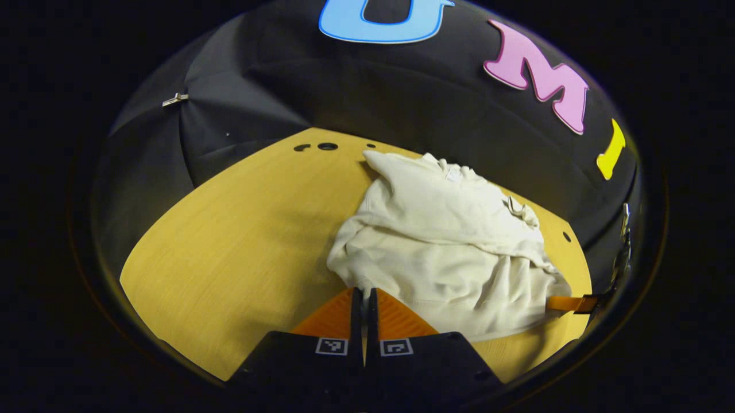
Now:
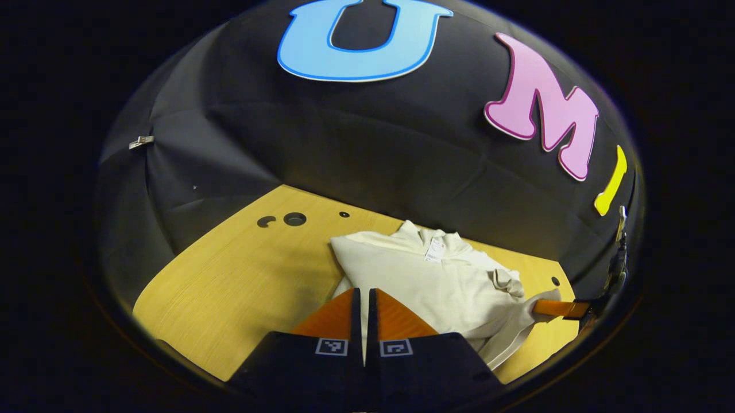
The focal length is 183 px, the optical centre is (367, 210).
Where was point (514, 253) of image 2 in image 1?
[525, 199]
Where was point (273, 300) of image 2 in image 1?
[311, 196]
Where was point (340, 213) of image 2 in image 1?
[367, 145]
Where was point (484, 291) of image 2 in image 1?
[501, 213]
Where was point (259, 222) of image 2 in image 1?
[296, 148]
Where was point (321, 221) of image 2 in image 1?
[351, 149]
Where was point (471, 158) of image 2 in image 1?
[477, 99]
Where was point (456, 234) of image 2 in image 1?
[471, 170]
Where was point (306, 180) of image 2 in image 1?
[337, 122]
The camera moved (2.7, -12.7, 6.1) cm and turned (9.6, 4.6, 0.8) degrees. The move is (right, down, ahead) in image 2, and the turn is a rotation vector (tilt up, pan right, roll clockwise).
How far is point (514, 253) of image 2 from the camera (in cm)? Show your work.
Same point in image 1: (525, 199)
Lens distortion: too large to triangulate
Estimated depth ~ 42.9 cm
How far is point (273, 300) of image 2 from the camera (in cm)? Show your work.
Same point in image 1: (311, 196)
Lens distortion: too large to triangulate
Estimated depth ~ 21.3 cm
